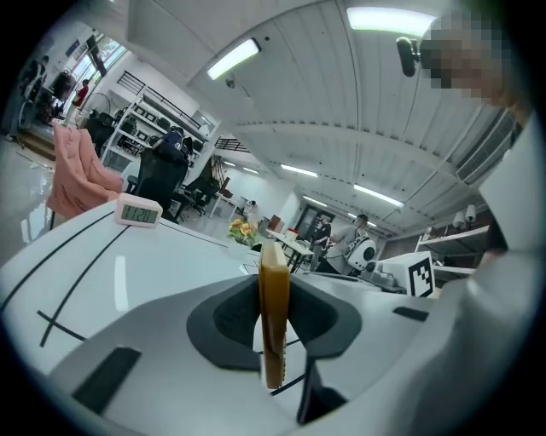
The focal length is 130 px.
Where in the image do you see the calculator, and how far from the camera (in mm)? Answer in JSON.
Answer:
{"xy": [273, 289], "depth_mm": 82}

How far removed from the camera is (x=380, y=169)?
216.6 centimetres

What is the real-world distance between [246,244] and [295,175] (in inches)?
182.06

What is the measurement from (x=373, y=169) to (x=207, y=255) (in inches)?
131.17

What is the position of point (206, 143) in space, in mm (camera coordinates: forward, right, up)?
(2911, -1693, 1855)

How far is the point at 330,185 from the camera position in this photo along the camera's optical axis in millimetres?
4080

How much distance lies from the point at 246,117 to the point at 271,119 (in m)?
0.784

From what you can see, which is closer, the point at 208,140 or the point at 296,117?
the point at 296,117

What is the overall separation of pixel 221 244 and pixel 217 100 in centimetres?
373.5

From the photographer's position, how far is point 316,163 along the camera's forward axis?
3.476 metres

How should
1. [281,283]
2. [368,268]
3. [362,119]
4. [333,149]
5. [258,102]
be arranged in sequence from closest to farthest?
[281,283] → [368,268] → [362,119] → [258,102] → [333,149]

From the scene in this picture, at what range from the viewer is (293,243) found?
1.899 metres

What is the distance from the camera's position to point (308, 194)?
16.366 feet

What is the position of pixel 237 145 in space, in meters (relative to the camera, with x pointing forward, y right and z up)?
(4.792, -1.354, 2.820)

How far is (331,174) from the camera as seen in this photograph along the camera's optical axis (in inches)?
142.54

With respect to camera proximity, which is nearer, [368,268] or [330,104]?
[368,268]

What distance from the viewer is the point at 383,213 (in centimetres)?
364.6

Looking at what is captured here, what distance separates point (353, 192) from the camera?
3625 mm
